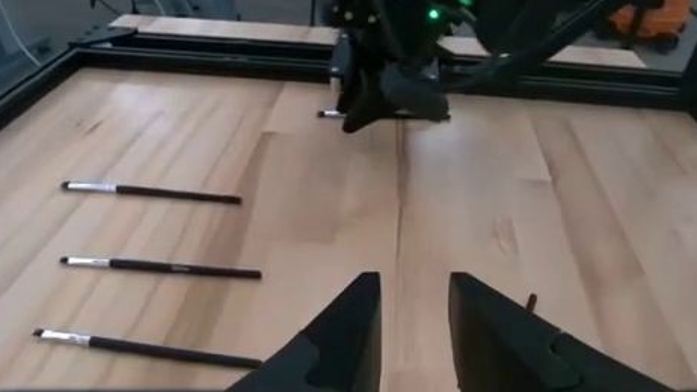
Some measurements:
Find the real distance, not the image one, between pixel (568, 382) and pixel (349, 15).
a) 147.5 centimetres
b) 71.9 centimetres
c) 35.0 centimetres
c
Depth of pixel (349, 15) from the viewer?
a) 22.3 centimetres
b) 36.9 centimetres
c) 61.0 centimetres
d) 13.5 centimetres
b
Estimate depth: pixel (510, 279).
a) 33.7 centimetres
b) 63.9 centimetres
a
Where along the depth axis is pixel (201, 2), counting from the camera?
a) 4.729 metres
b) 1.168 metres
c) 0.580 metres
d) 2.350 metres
d
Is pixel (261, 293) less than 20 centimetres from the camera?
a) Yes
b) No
b
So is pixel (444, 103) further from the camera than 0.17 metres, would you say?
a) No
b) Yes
b
